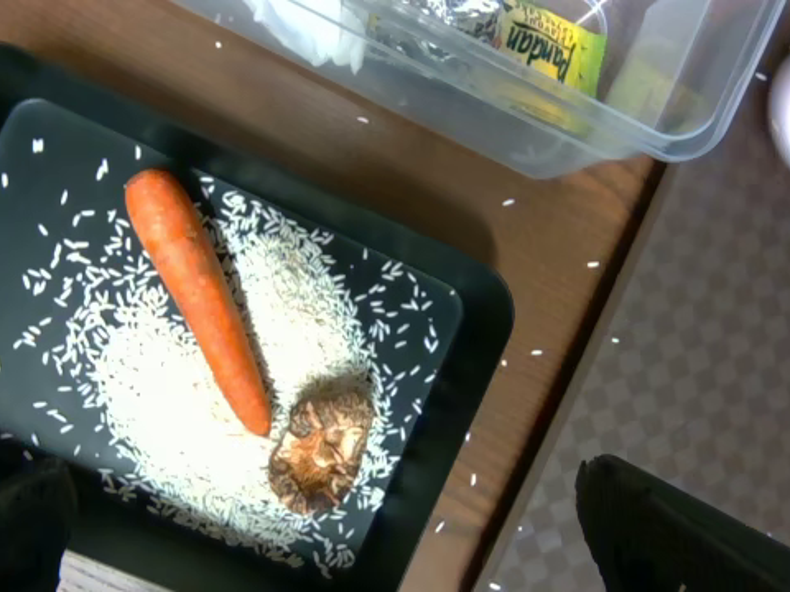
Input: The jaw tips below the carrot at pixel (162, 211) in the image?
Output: yes
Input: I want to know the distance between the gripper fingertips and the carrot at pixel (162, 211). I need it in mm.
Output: approximately 176 mm
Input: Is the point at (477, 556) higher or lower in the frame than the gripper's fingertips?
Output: lower
